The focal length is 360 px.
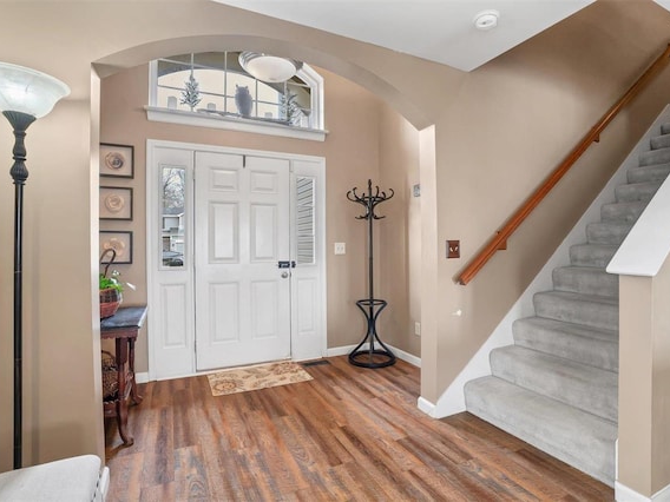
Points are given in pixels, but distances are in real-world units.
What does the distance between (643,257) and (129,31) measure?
2.56 metres

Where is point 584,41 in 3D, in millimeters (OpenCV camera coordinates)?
(2280, -1913, 3273)

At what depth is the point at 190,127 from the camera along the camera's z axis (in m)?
3.37

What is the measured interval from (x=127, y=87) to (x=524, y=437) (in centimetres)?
400

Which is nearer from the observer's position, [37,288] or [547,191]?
[37,288]

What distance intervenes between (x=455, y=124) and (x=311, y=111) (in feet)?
6.30

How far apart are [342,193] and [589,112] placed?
94.9 inches

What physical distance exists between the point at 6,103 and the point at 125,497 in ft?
5.84

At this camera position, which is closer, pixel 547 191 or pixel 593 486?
pixel 593 486

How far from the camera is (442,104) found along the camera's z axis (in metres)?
2.51

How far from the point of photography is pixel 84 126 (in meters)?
1.62

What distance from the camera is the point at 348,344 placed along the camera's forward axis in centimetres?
406

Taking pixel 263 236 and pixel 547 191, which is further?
pixel 263 236

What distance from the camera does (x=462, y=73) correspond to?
2594mm

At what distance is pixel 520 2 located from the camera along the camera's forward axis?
1.88 m

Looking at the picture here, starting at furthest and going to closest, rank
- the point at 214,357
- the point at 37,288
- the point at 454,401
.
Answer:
the point at 214,357
the point at 454,401
the point at 37,288

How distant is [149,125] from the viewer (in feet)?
10.5

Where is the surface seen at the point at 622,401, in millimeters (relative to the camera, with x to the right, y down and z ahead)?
(1319, 691, 1645)

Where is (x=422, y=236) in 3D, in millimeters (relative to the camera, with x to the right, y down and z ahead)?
(644, -108, 2629)

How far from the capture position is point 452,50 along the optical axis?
2316 mm

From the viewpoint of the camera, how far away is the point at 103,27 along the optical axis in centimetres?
165

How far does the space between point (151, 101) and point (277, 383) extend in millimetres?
2778

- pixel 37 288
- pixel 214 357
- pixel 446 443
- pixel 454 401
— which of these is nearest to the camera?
pixel 37 288
